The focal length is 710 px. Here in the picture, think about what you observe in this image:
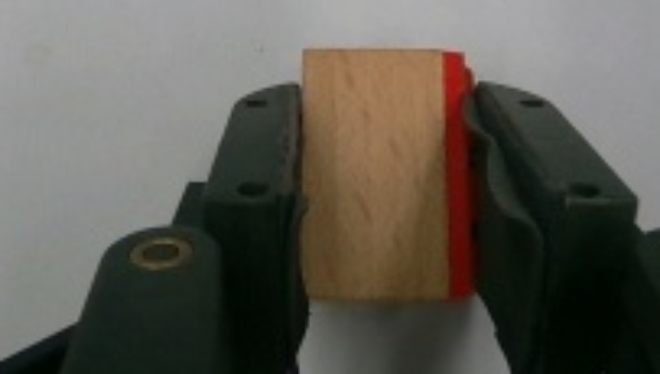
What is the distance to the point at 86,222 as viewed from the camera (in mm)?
117

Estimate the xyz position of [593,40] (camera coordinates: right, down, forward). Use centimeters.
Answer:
(4.7, -2.6, 12.5)

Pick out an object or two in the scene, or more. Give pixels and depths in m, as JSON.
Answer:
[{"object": "small wooden block", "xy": [375, 173], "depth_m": 0.090}]

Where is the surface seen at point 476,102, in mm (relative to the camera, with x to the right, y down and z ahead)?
(20, -12, 97)

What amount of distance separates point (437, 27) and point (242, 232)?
6.8 centimetres

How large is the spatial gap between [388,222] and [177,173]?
0.045 meters

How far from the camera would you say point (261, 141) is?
0.084 meters

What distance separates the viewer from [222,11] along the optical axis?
0.410ft

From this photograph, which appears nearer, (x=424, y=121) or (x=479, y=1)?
(x=424, y=121)

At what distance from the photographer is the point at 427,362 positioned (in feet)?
0.370

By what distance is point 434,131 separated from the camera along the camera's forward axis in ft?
0.300

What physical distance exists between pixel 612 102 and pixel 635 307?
62 millimetres

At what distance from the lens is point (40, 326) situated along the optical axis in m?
0.113

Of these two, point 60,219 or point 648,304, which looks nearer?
point 648,304

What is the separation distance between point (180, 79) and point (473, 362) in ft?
0.223

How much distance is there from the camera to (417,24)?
12.5cm

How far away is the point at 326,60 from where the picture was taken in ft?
0.308
